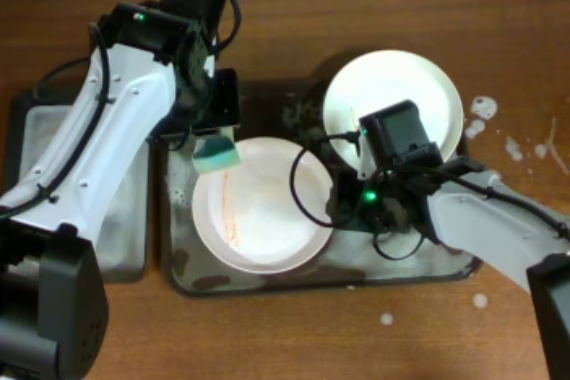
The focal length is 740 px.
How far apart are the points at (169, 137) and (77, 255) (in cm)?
33.1
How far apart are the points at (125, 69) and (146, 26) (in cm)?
5.0
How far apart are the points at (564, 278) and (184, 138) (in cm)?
44.4
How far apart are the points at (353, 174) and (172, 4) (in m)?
0.294
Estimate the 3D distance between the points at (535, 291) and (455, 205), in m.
0.150
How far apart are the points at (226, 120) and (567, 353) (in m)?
0.418
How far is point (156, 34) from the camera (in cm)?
60.3
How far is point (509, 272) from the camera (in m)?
0.581
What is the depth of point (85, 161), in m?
0.525
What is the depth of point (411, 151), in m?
0.738
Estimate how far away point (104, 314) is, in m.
0.550
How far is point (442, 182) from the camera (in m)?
0.670
